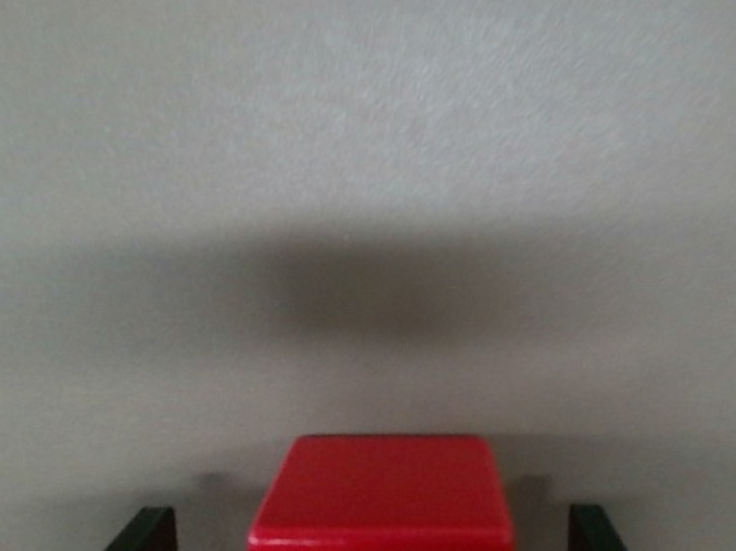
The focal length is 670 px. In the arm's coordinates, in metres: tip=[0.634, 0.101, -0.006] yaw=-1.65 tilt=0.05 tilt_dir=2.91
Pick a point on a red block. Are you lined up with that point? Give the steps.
Red block: at (381, 550)
Where the gripper would land: (373, 521)
Gap right in the picture: about 0.005 m
Gap up in the picture: about 0.021 m, ignoring height (the point only appears below the landing spot because of the viewpoint)
Picture right, in the arm's axes = (cos(yaw), sin(yaw)) = (cos(-1.65), sin(-1.65)) = (-0.079, -0.997)
Picture up, in the arm's axes = (-sin(yaw), cos(yaw)) = (0.997, -0.079)
Move = gap right * picture right + gap up * picture up = 0.005 * (-0.079, -0.997) + 0.021 * (0.997, -0.079) = (0.021, -0.007) m
New position = tip + move = (0.634, 0.101) + (0.021, -0.007) = (0.655, 0.094) m
Distance to move = sqrt(0.021^2 + (-0.007)^2) = 0.022 m
Lined up (within 0.02 m)? 0.022 >= 0.02, so no
